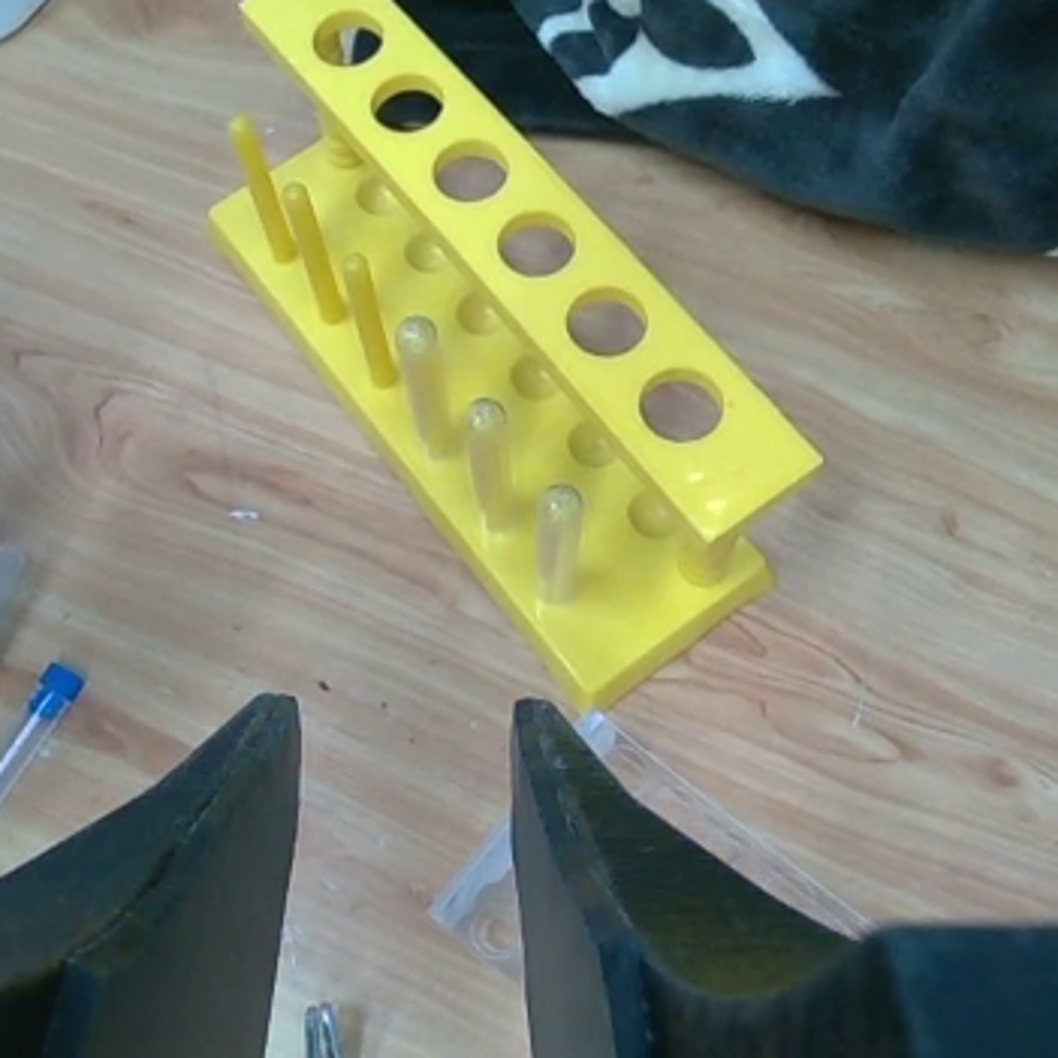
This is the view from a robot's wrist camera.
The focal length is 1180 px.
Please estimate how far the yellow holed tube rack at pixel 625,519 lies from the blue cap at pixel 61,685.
Estimated: 193 mm.
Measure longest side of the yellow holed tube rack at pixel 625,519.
Somewhere around 246 mm.
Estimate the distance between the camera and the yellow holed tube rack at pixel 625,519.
Somewhere near 382 mm.
